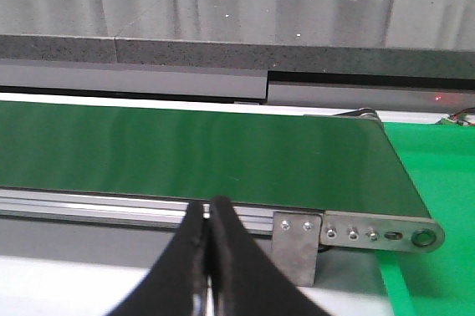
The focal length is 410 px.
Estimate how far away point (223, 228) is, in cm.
9.3
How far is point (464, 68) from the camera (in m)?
0.555
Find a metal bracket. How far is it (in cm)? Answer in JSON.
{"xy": [295, 230], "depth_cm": 30.0}
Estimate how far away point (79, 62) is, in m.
0.622
